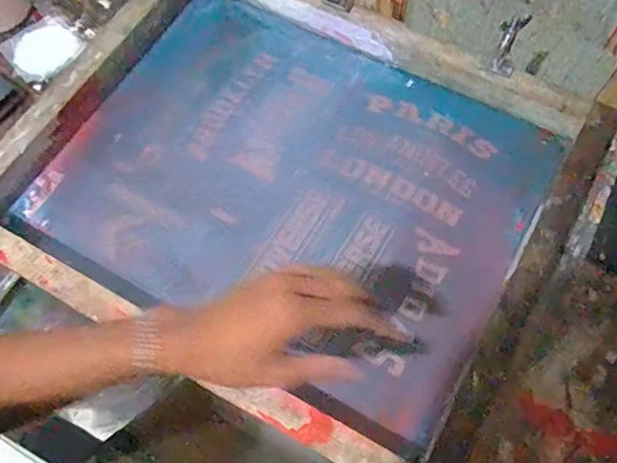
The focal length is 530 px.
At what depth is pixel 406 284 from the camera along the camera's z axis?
1.729 feet

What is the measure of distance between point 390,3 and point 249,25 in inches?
9.35

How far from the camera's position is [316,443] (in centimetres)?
43.1

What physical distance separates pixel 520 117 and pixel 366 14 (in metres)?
0.221

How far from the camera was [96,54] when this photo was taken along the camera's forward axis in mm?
619

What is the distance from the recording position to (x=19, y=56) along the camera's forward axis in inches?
26.43

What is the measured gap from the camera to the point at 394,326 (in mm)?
500

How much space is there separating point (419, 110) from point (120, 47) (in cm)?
35.2

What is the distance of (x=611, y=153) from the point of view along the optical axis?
0.573 metres

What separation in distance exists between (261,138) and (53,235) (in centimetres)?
25.2

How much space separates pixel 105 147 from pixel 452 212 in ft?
1.260

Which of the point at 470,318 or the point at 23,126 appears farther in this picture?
the point at 23,126

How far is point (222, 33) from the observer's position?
2.166ft

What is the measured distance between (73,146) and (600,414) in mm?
608

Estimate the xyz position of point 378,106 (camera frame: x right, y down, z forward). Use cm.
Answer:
(8.2, -14.4, 63.1)

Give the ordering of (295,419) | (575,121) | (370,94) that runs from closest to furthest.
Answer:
(295,419) → (575,121) → (370,94)

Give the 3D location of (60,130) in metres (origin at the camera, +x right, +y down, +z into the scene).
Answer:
(-0.276, -0.111, 0.605)

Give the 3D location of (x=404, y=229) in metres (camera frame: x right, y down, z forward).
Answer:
(0.102, -0.001, 0.559)

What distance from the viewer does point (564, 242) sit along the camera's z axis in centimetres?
53.4

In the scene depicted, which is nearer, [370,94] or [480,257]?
[480,257]

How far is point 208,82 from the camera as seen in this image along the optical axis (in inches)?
25.13

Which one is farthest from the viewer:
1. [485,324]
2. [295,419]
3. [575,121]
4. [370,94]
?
[370,94]

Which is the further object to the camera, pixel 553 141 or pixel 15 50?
pixel 15 50
